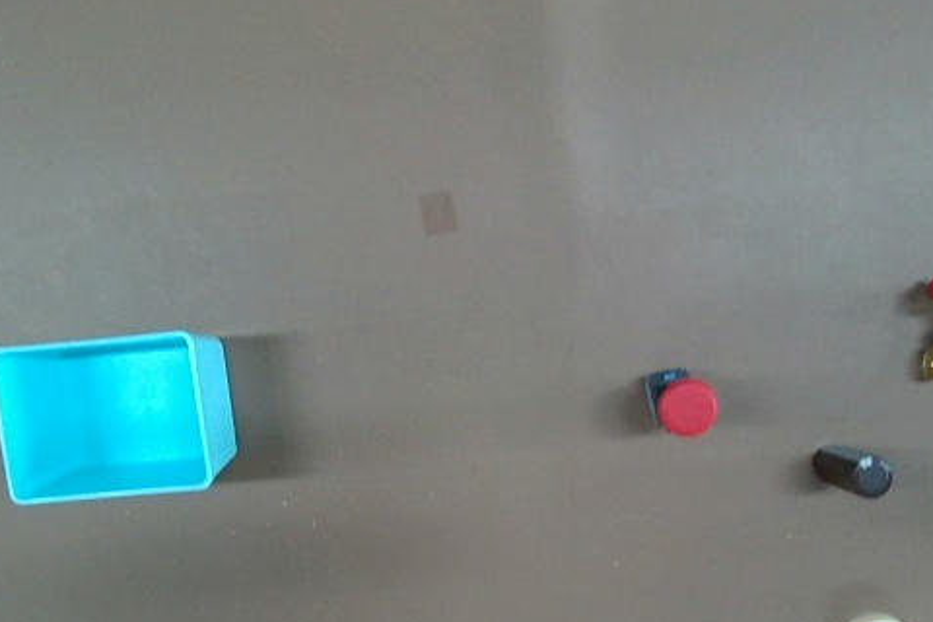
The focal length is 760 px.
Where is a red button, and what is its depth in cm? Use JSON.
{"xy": [689, 401], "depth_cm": 49.3}
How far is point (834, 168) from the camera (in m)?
0.541
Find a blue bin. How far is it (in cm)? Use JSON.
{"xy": [105, 416], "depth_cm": 58.2}
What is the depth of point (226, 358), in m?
0.573
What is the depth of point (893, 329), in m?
0.555
